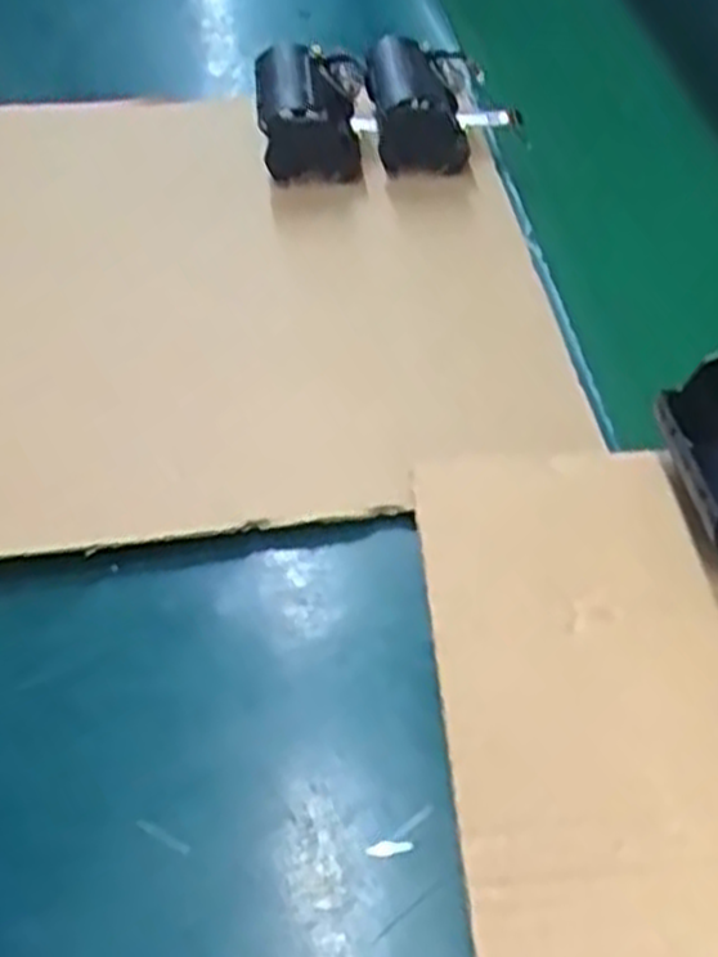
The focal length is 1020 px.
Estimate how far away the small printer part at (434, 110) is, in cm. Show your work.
Opposite edges: (373, 121), (521, 120)
Real size ≈ 7.5 cm
Apparent size = √((521 − 373)² + (121 − 120)²) = 148 px
Distance from the camera = focal length × real size / apparent size = 1020 × 7.5 / 148 = 51.7 cm
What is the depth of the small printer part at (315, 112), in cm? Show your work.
Opposite edges: (306, 45), (306, 179)
Real size ≈ 6.5 cm
Apparent size = 179 − 45 = 134 px
Distance from the camera = focal length × real size / apparent size = 1020 × 6.5 / 134 = 49.5 cm
